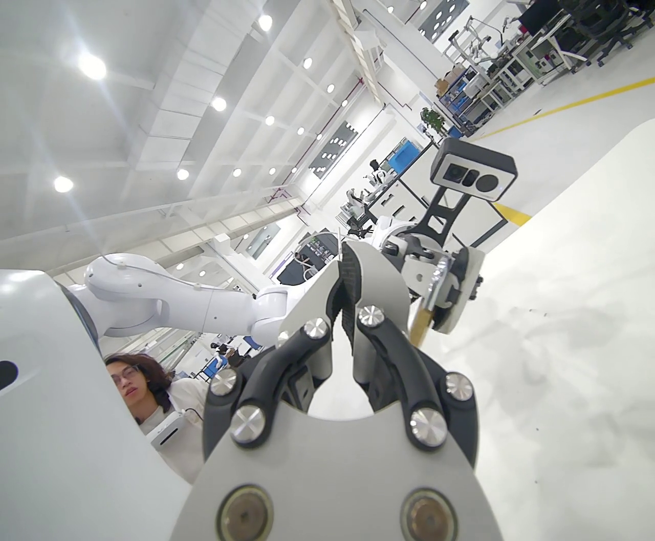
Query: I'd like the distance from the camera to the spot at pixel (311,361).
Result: 0.084 metres
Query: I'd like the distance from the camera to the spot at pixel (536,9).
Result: 2.882 metres
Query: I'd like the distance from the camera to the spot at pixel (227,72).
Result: 3.069 metres
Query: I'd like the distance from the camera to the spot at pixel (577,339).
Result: 0.240 metres
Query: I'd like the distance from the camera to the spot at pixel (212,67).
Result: 2.769 metres
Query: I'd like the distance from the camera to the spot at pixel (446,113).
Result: 4.977 metres
